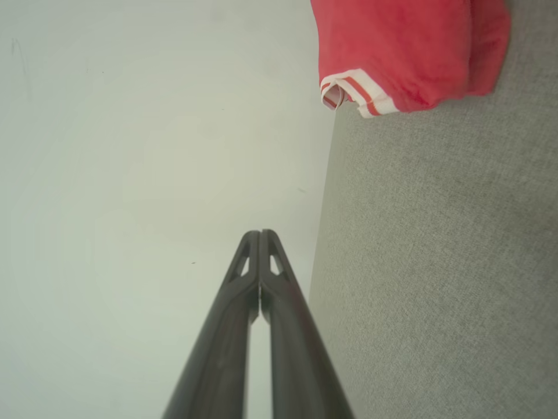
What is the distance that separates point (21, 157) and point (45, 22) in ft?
0.829

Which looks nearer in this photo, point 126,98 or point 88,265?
point 126,98

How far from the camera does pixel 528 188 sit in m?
0.142

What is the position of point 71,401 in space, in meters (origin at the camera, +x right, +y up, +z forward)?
(-0.579, -0.533, 0.720)

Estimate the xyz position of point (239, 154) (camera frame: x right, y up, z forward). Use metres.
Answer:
(-0.079, 0.109, 0.579)

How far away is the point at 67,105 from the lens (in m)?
0.527

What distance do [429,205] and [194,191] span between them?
48.2 cm

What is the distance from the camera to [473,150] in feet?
0.580

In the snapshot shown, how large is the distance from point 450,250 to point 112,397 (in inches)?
36.65

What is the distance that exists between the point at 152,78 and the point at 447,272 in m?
0.553

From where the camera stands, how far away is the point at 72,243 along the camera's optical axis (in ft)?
2.020

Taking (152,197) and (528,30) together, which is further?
(152,197)

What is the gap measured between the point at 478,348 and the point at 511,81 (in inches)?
5.85

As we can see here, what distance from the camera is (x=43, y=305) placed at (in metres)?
0.663

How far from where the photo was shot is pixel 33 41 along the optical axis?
1.596ft

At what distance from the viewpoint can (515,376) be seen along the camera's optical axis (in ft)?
0.450

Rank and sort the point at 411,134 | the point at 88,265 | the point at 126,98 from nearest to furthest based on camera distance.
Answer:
the point at 411,134 < the point at 126,98 < the point at 88,265

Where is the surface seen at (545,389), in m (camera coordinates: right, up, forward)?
(0.124, -0.083, 0.123)

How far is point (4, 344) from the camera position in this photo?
2.180 feet

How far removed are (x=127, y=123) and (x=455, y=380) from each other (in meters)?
0.611

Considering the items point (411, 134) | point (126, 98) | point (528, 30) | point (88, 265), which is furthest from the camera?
point (88, 265)

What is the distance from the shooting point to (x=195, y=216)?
2.019 feet

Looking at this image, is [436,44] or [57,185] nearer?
[436,44]
